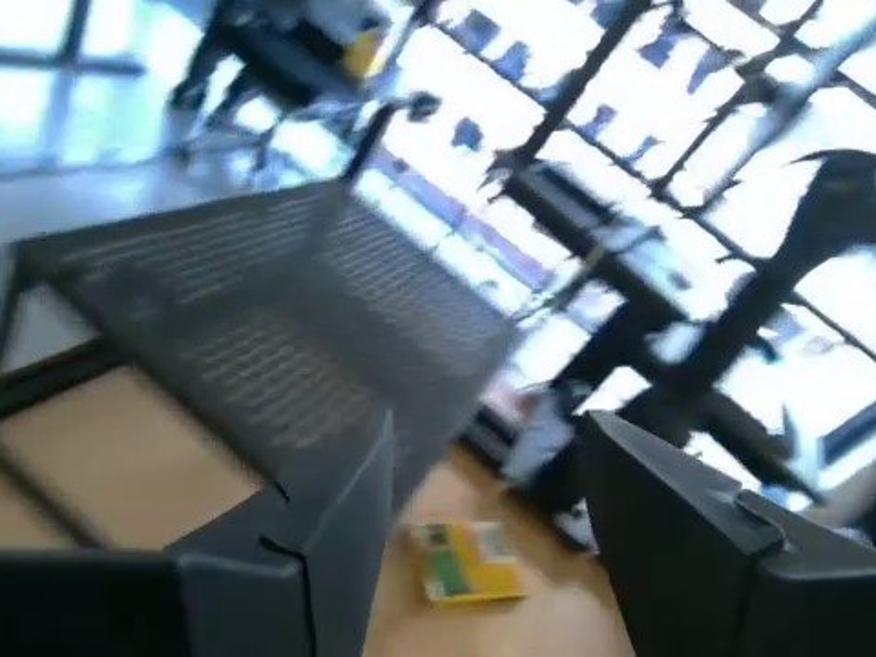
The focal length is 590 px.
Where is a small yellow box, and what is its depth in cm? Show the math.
Pixel: (468, 559)
Endpoints: (463, 522), (470, 600)
Apparent size = sqrt((470 - 463)^2 + (600 - 522)^2) = 78 px
Actual size ≈ 6.7 cm
Depth = focal length * actual size / apparent size = 590 * 6.7 / 78 = 50.7 cm
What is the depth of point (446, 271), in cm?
53.7
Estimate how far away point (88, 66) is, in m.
2.615
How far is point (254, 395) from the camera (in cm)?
29.9
